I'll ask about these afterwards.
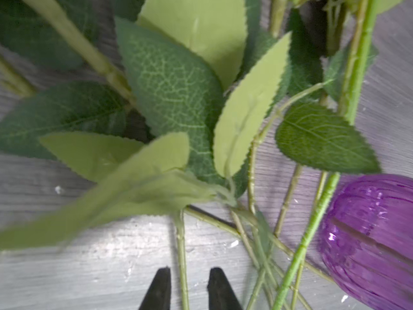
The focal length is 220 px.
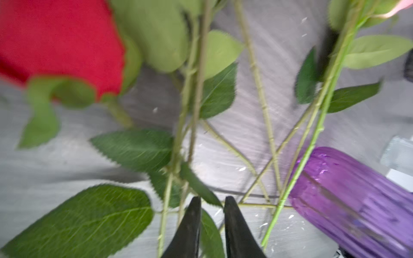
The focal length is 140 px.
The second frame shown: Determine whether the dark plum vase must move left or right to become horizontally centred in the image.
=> left
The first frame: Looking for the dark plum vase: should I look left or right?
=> right
